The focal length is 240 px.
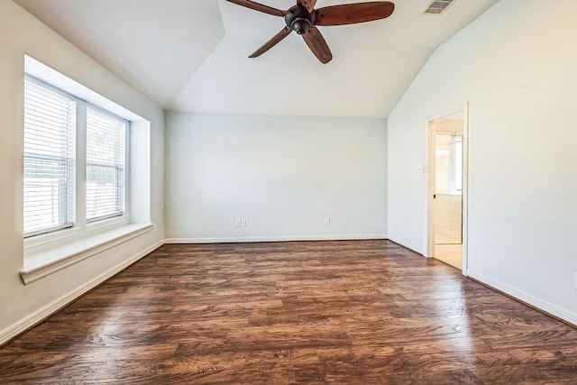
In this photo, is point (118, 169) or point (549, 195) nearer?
point (549, 195)

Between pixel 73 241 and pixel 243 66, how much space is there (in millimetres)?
2958

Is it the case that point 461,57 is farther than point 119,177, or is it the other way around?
point 119,177

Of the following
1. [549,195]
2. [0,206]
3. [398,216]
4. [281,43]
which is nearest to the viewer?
[0,206]

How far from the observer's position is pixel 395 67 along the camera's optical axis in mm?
3486

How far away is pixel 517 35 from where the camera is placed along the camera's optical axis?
220cm

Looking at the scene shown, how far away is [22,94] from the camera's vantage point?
174cm

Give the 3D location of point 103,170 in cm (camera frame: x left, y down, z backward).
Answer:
(242, -28, -309)

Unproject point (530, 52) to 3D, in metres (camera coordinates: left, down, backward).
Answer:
(-2.15, -1.24, -2.10)

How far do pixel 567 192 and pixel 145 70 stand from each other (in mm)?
4333

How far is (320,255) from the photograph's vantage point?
3596 millimetres

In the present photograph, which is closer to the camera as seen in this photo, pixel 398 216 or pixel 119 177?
pixel 119 177

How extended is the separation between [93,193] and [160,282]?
1.42 meters

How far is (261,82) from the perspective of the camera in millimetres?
3639

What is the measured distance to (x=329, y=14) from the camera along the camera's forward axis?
1.95m

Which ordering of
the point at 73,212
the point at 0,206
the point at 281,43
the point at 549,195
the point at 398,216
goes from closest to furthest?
1. the point at 0,206
2. the point at 549,195
3. the point at 73,212
4. the point at 281,43
5. the point at 398,216

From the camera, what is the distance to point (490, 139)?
2469 millimetres

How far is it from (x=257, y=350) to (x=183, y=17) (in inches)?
119

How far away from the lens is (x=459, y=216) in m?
4.43

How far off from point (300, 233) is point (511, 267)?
2925 millimetres

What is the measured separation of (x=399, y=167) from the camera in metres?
4.18

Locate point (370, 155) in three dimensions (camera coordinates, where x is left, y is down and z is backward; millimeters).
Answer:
(-1578, -715, -4578)

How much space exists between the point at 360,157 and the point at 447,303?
2.96m
